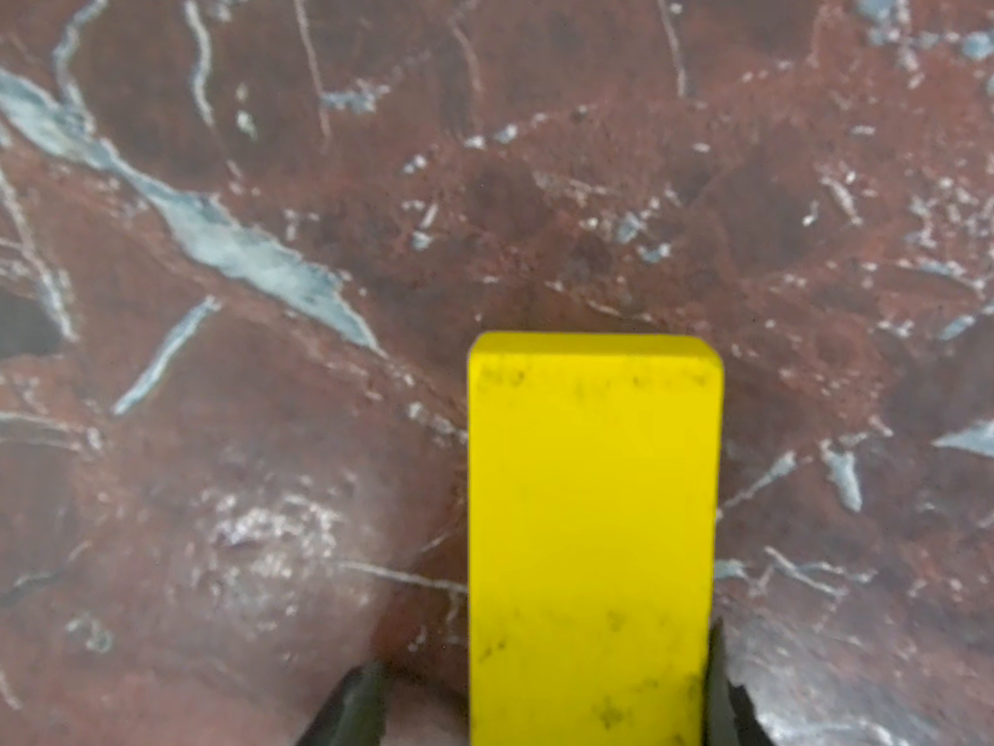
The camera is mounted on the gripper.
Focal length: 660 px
Looking at the wrist camera feed, what's the up/down separation between the yellow bar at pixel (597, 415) and the gripper's pointing line?
1: 1.8 in up 2: 1.8 in down
Answer: 1
